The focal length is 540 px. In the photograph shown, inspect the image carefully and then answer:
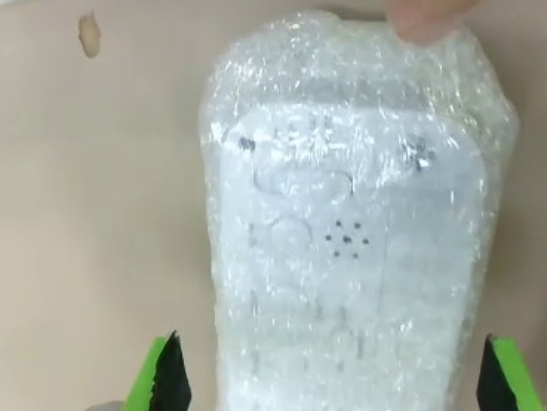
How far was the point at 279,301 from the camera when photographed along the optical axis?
0.481 feet

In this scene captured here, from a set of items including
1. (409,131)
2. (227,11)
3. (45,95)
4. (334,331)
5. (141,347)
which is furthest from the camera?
(141,347)

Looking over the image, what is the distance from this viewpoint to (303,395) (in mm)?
157

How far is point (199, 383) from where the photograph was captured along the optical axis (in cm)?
23.5

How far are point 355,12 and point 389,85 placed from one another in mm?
53

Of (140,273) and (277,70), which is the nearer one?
(277,70)

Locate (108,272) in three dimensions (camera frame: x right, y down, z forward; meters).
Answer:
(-0.071, 0.029, 0.223)

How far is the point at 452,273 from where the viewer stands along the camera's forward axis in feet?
0.436

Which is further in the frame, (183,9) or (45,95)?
(45,95)

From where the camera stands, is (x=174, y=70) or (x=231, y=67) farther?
(x=174, y=70)

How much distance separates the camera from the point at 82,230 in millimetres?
219

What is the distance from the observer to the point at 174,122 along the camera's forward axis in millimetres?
192

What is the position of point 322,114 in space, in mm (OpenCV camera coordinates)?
(12, -22, 127)

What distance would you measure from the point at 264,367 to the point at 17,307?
0.508ft

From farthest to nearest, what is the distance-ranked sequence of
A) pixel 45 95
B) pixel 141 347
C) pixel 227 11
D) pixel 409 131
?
pixel 141 347 → pixel 45 95 → pixel 227 11 → pixel 409 131

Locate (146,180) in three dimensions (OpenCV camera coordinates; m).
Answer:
(-0.049, -0.010, 0.203)

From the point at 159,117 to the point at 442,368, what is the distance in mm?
129

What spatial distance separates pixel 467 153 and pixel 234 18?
0.093 m

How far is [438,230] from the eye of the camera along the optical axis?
0.426 feet

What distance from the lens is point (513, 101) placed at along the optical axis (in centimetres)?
16.2

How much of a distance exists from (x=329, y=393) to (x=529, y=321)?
3.53 inches

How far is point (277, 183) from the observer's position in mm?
135

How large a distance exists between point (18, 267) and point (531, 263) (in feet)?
0.730
